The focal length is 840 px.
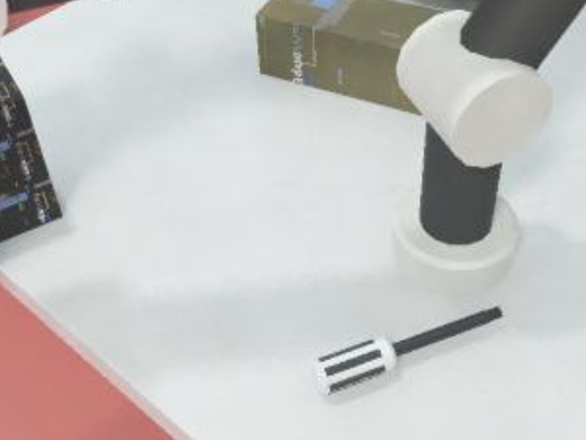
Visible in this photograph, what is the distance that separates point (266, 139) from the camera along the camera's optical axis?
0.75m

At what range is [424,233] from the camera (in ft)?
2.03

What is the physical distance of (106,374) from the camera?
2.012 feet

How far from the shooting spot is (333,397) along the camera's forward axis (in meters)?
0.57

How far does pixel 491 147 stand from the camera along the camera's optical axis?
526 millimetres

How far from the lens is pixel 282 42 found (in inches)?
30.74

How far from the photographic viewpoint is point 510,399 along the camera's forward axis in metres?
0.56

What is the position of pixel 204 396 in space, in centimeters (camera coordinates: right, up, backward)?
(-5.9, -11.7, -57.3)

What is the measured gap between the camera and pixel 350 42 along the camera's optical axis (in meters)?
0.74

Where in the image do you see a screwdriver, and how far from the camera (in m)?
[385, 354], 0.563 m
